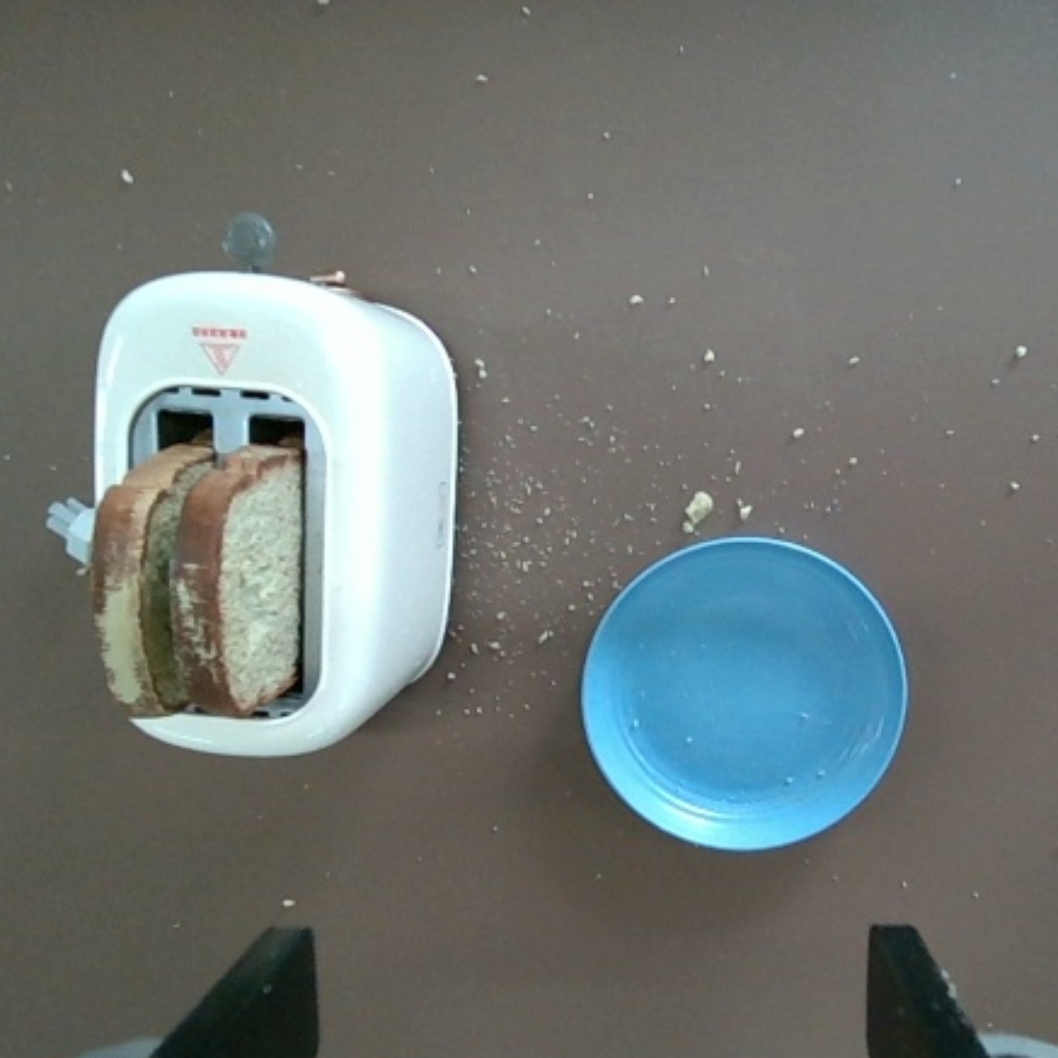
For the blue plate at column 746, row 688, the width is 20 cm.
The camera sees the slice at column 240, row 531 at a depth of 36 cm.
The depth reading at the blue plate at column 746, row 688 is 59 cm.
